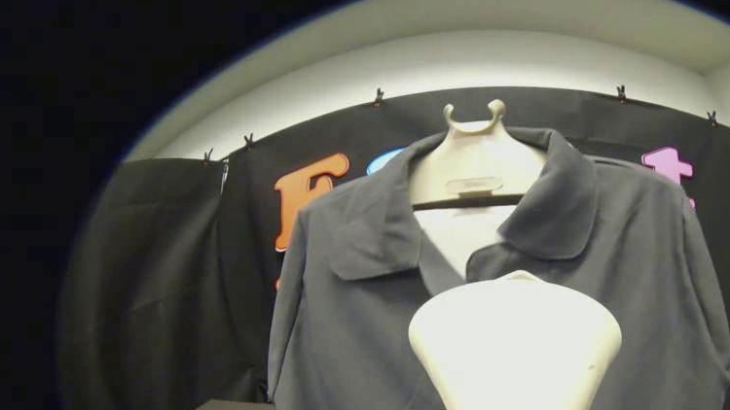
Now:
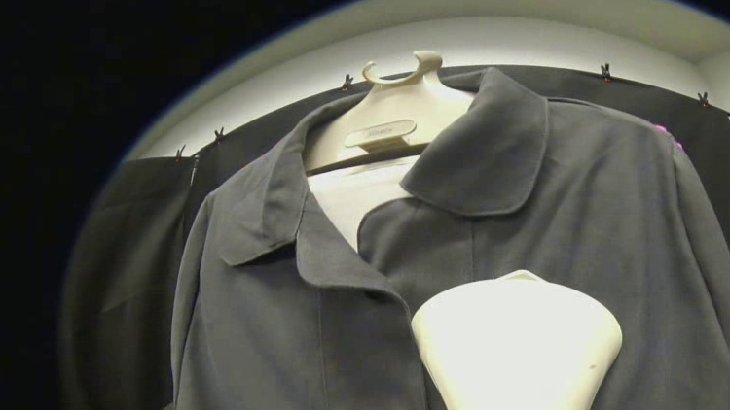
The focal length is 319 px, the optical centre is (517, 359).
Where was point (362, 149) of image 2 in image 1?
[458, 195]
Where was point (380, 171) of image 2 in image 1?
[476, 216]
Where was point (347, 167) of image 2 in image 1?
[447, 208]
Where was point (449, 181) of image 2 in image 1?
[533, 233]
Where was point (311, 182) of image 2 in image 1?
[418, 216]
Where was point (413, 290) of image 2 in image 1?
hidden
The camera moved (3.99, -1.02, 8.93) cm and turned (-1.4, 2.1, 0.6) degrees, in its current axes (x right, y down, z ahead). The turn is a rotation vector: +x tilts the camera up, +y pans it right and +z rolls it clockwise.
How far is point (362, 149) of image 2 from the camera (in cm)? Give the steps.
In image 1: (458, 195)
Lens distortion: too large to triangulate
Estimated depth ~ 14.5 cm
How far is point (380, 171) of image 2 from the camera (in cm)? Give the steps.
In image 1: (476, 216)
Lens distortion: too large to triangulate
Estimated depth ~ 15.3 cm
